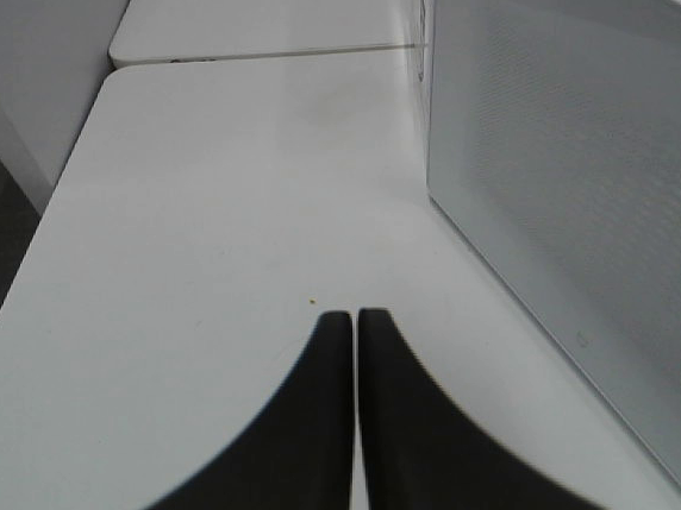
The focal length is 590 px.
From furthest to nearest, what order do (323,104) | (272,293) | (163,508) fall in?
(323,104)
(272,293)
(163,508)

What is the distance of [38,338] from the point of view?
45.3 centimetres

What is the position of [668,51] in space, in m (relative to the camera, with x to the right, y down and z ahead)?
(0.126, -0.078, 0.220)

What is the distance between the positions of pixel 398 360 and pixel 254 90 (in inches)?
22.13

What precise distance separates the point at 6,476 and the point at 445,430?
40.4 cm

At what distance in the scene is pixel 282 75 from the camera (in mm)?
628

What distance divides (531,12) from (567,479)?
263 mm

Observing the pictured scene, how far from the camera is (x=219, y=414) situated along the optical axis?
401 mm

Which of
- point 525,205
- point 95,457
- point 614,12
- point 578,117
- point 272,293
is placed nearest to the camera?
point 614,12

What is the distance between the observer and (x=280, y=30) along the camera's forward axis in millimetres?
680

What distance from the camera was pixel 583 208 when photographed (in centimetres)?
31.0

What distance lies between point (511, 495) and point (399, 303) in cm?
37.7

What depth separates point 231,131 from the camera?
0.578m

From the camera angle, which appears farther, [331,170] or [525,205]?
[331,170]

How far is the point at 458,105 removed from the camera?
382 mm

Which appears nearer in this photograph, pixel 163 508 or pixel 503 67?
pixel 163 508

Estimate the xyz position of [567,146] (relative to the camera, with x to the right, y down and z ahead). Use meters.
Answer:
(0.117, -0.056, 0.300)

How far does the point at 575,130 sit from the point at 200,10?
575 millimetres

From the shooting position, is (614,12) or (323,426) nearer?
(323,426)

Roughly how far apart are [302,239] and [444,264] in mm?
117

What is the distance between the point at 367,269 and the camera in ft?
1.508

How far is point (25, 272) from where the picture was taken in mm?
494

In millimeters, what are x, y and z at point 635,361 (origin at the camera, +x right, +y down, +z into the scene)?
(162, 59, 327)
